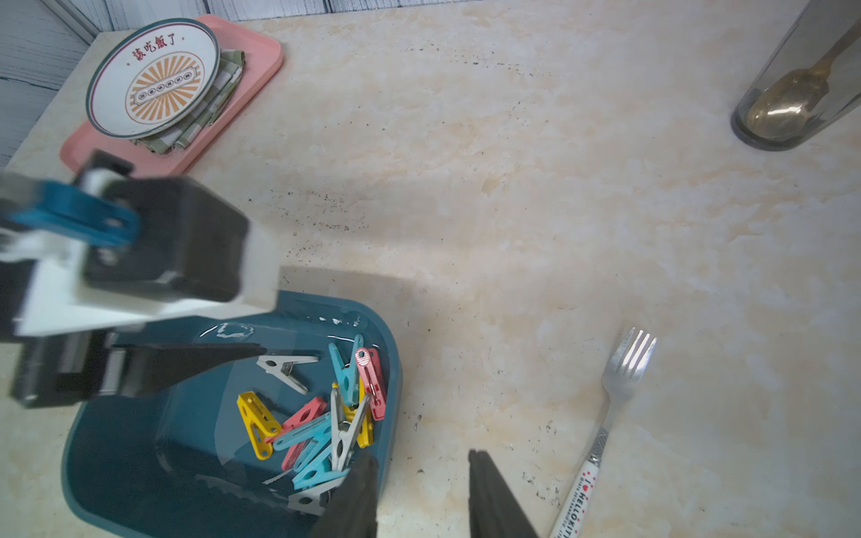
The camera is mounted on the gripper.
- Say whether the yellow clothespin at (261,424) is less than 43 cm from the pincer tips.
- Yes
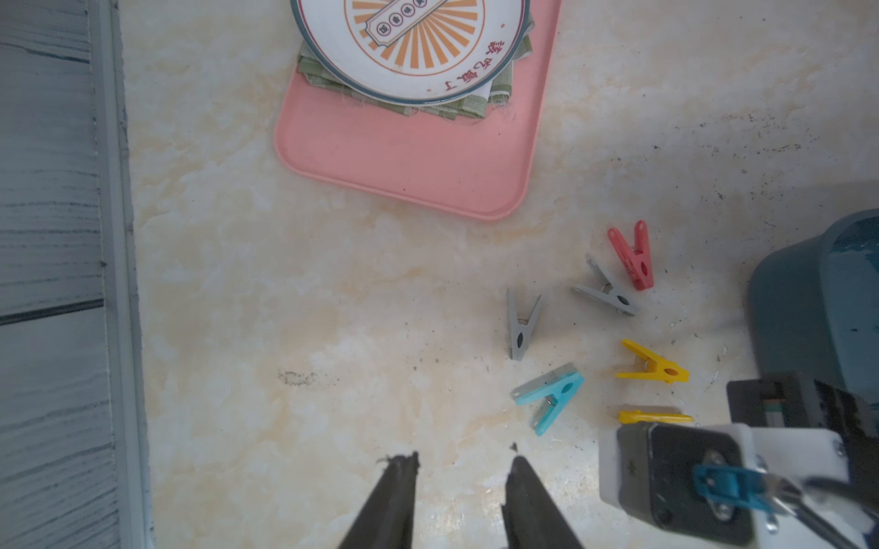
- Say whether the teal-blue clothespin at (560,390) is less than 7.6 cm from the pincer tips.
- No
